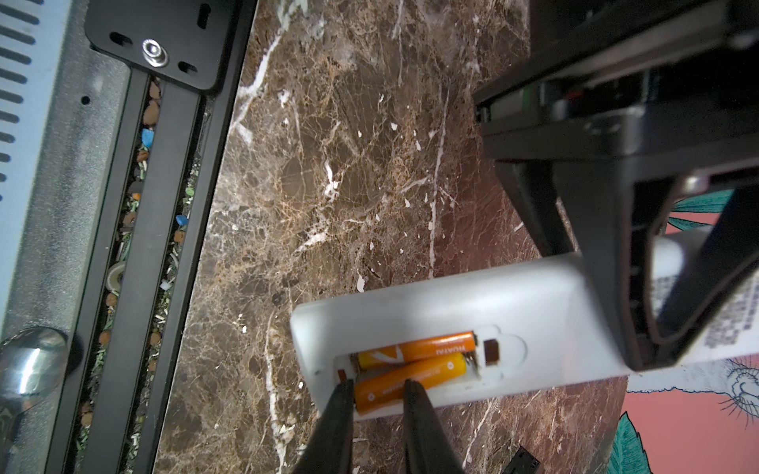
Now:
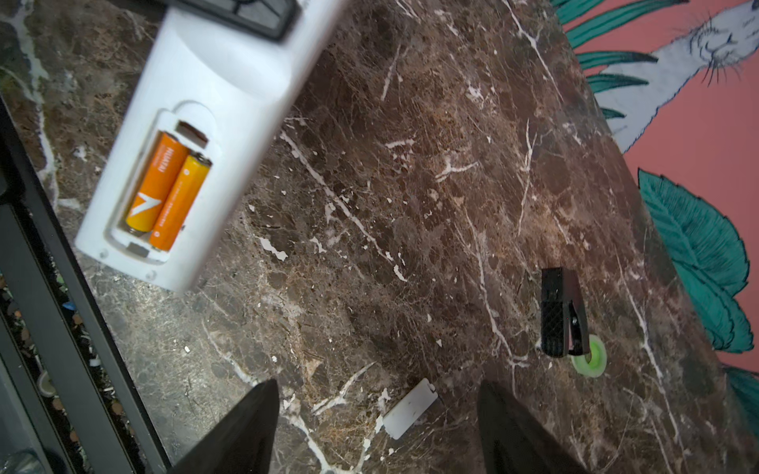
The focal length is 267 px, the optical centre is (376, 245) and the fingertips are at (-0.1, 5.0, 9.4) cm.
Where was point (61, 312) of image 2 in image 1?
[172, 221]
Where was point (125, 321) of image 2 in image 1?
[215, 270]
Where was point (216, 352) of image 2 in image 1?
[263, 348]
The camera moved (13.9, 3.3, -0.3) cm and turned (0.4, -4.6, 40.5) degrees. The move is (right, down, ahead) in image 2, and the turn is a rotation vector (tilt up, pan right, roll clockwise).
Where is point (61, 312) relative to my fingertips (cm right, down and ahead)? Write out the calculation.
In image 1: (172, 221)
Lens distortion: small
Corrected for the turn = (172, 221) rotated by (-0.4, 4.6, -40.5) degrees = (234, 348)
Shift in x = 234 - 61 = 173 px
Pixels from centre = 234 - 376 = -142 px
Depth = (focal length * move right - pixels from centre * move ahead) / shift = (267 * 13.9 - (-142) * (-0.3)) / 173 = (3711.3 - 42.6) / 173 = 3668.7 / 173 = 21.2 cm
Right of the camera ≈ -25.2 cm
Down from the camera ≈ 4.9 cm
Offset = (right, down, depth) - fingertips = (-25.2, 4.9, 21.2) - (-0.1, 5.0, 9.4) = (-25.1, -0.1, 11.8) cm
Between the fingers? no
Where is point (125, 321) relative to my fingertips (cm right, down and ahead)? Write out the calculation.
In image 1: (215, 270)
Lens distortion: small
Corrected for the turn = (215, 270) rotated by (-0.4, 4.6, -40.5) degrees = (294, 359)
Shift in x = 294 - 125 = 169 px
Pixels from centre = 294 - 376 = -82 px
Depth = (focal length * move right - pixels from centre * move ahead) / shift = (267 * 13.9 - (-82) * (-0.3)) / 169 = (3711.3 - 24.6) / 169 = 3686.7 / 169 = 21.8 cm
Right of the camera ≈ -20.6 cm
Down from the camera ≈ 5.8 cm
Offset = (right, down, depth) - fingertips = (-20.6, 5.8, 21.8) - (-0.1, 5.0, 9.4) = (-20.5, 0.8, 12.4) cm
Between the fingers? no
